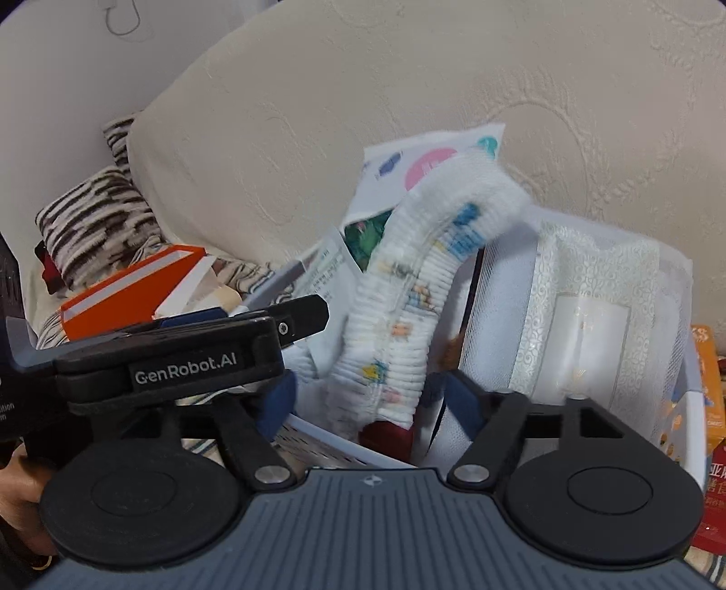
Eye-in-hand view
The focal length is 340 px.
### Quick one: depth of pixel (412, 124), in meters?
From the lens, pixel (412, 124) is about 0.359 m away.

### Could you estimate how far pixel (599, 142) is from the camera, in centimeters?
Pixel (599, 142) has a depth from the camera of 23.8 cm.

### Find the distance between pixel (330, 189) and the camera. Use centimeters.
From the lens, pixel (330, 189) is about 46.7 cm away.

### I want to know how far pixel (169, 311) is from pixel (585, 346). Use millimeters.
A string stretched from pixel (169, 311) to pixel (585, 346) would measure 523 mm.

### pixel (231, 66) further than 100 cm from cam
No.

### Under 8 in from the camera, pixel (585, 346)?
Yes.

